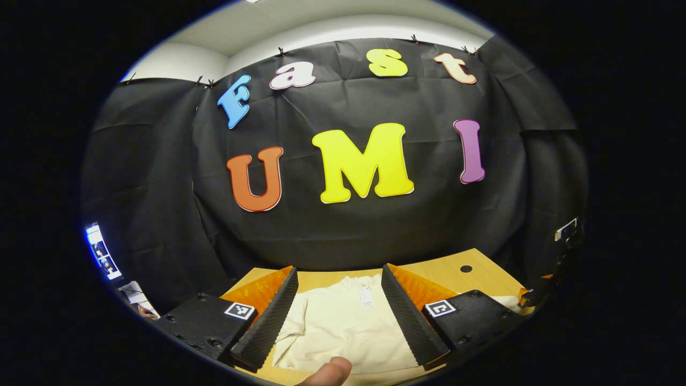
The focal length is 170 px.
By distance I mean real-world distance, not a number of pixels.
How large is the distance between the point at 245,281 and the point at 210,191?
19.88 inches

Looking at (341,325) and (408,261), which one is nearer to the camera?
(341,325)

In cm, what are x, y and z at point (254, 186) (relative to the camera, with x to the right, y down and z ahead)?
(-36.8, -4.4, 65.5)

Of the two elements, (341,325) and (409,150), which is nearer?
(341,325)

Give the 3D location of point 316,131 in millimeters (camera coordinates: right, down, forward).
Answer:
(-92, -269, 581)

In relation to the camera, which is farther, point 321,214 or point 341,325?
point 321,214

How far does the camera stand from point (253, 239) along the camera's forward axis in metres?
0.683

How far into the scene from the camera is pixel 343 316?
37.2cm

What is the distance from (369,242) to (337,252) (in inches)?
5.21

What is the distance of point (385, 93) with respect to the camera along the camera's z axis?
54.5 cm

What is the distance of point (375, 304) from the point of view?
40.7cm

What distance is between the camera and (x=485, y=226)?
54.4 cm

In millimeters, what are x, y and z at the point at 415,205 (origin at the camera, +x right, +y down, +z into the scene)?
(264, 37, 573)

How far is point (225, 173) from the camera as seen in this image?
0.671 metres

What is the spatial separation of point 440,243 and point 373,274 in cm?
30.9

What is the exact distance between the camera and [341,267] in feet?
2.127

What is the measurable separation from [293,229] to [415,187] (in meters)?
0.491

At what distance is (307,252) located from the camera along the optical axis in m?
0.655

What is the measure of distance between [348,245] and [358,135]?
1.500 feet

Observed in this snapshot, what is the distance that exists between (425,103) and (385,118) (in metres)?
0.203

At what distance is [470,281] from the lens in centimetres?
40.5
